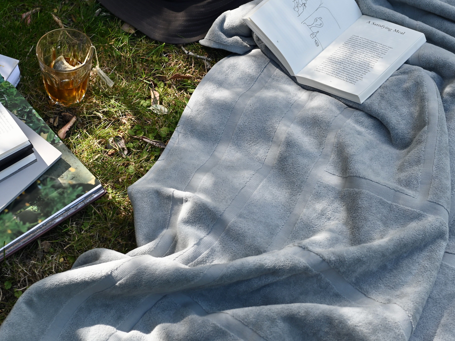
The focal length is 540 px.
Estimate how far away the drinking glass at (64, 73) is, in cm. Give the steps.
Edges: (65, 28), (65, 105)
Actual span ≈ 32.1 cm
Span in pixels = 105 - 28 = 77 px
Depth = focal length × actual span / span in pixels = 540 × 32.1 / 77 = 225.1 cm
